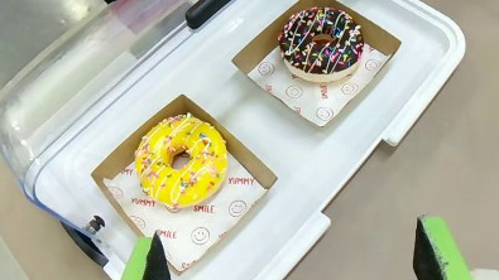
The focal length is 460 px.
Q: Depth estimate for the yellow donut, please.
(A) 11.5cm
(B) 6.0cm
(C) 22.0cm
(D) 42.1cm
A: (D)
Q: Does a 5cm opening suffice to grasp the yellow donut across its width?
(A) Yes
(B) No
A: (B)
